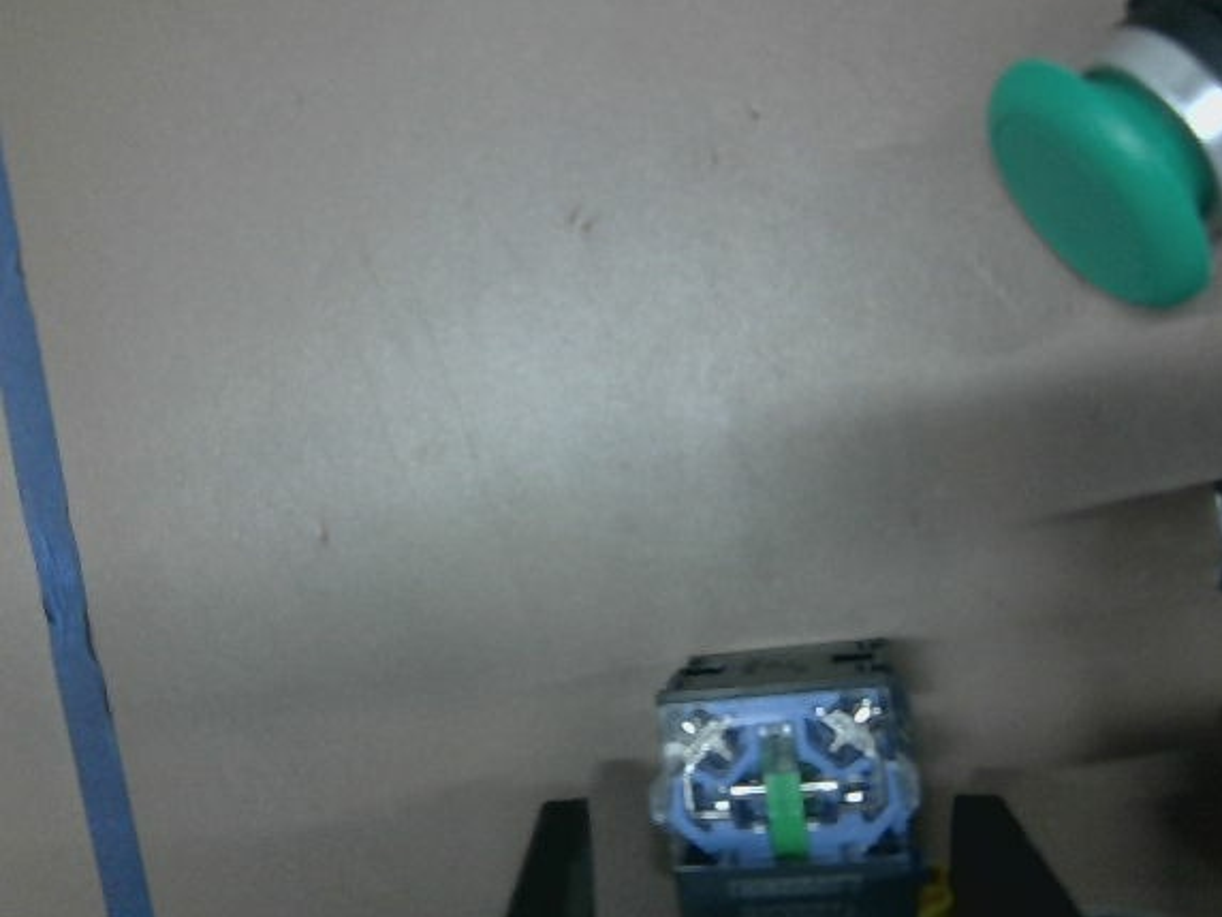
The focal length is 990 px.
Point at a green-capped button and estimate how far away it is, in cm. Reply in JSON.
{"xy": [1107, 178], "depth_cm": 11.8}
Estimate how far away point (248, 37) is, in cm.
16.9
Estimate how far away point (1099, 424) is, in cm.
15.3
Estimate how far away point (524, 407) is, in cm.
16.8
